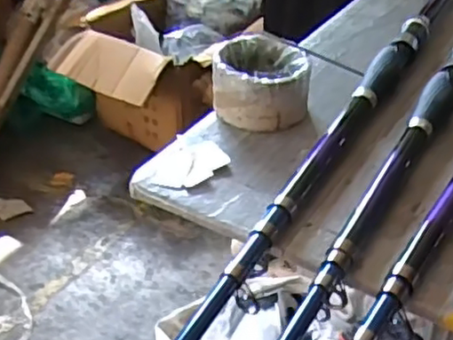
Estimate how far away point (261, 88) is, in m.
0.537
